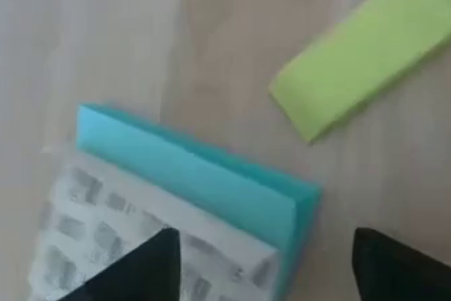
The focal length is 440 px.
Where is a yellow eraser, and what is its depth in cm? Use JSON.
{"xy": [373, 48], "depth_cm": 10.6}
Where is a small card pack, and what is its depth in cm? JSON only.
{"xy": [216, 294], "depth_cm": 11.4}
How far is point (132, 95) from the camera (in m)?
0.139
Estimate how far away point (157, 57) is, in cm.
13.6
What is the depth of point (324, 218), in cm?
11.5
